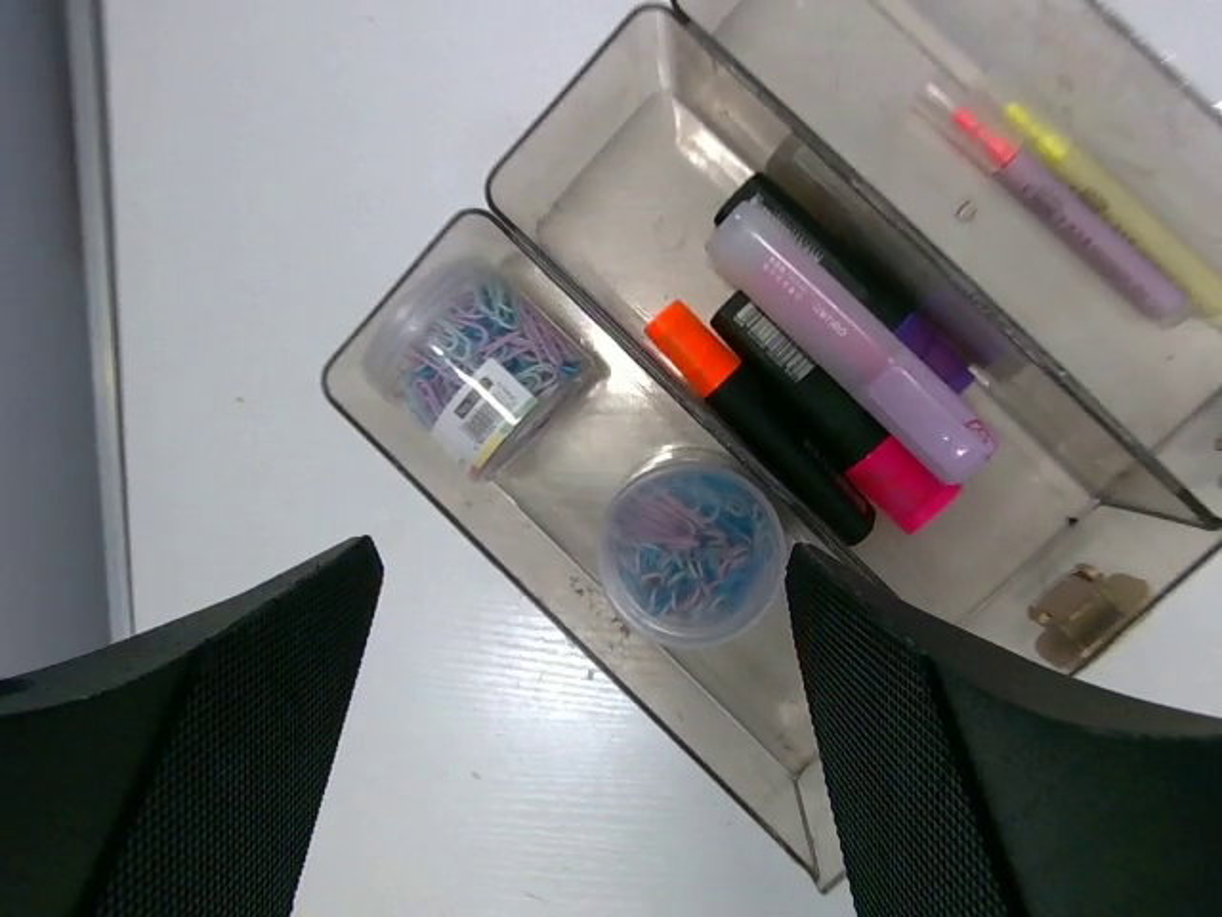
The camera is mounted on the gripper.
- From end to end, how long is the lilac marker at pixel (x=760, y=256)? Use m.
- 0.117 meters
- Can you estimate how wide the lilac marker at pixel (x=760, y=256) actually is? Use m.
- 0.022 meters
